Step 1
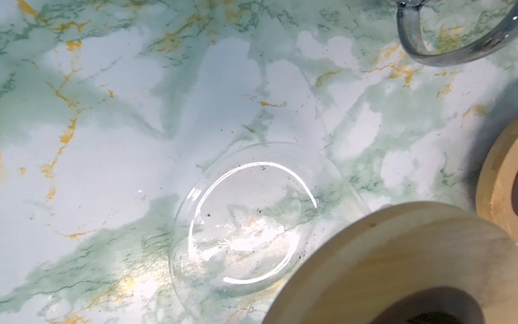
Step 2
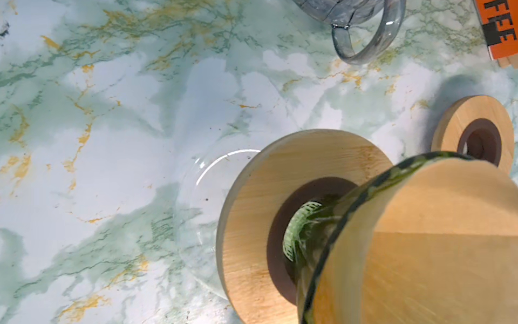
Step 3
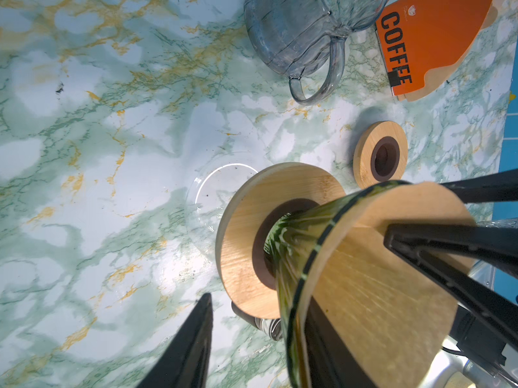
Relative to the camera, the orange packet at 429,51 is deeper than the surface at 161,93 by 2in.
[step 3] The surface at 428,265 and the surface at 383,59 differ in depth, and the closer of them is the surface at 428,265.
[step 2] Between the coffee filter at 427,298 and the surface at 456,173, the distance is 2in.
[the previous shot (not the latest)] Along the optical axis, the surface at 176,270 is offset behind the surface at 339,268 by 7in.
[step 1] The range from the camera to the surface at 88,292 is 7in.
